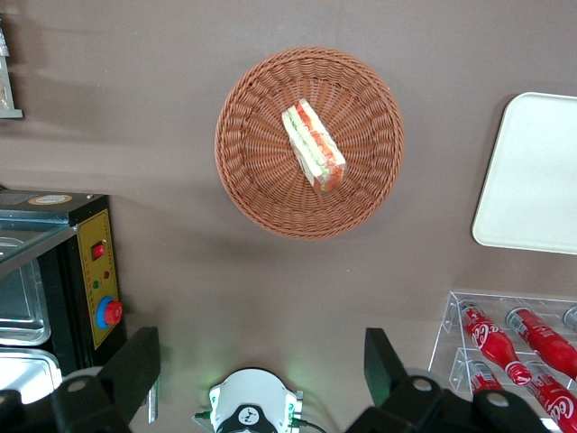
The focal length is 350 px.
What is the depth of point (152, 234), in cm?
65.1
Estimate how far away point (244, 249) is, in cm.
65.8
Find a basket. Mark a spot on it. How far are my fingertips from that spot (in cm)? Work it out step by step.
Where the fingertips would meet: pixel (265, 333), depth ≈ 16.3 cm
Basket: pixel (265, 182), depth ≈ 60.3 cm
Forward = object depth − fingertip depth = 60.3 − 16.3 = 44.0 cm
Right of the fingertips ≈ -3.2 cm
Down from the fingertips ≈ -11.9 cm
Distance = √(forward² + right² + down²) = √(44.0² + (-3.2)² + (-11.9)²) = 45.7 cm
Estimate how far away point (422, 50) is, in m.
0.546
